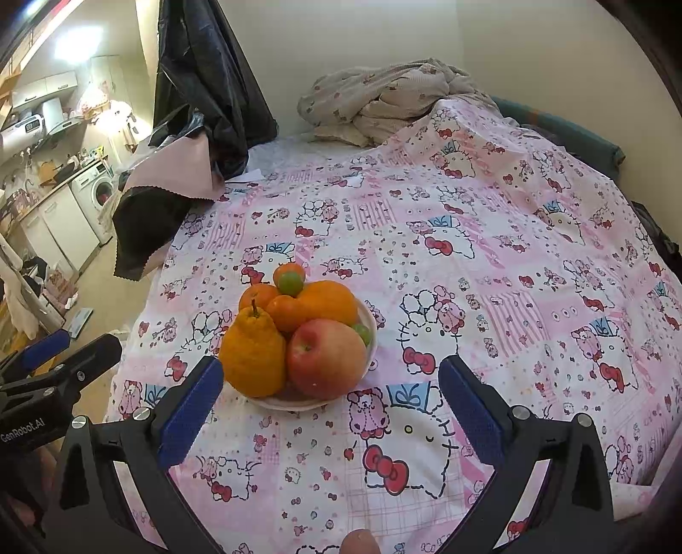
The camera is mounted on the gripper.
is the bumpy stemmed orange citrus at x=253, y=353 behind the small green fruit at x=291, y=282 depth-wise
no
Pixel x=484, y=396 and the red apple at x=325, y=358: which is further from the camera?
the red apple at x=325, y=358
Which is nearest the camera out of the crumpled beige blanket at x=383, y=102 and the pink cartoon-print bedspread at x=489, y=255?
the pink cartoon-print bedspread
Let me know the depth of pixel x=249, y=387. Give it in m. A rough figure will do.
about 0.24m
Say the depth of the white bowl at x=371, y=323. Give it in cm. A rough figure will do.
about 33cm
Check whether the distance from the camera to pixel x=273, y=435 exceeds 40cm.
no
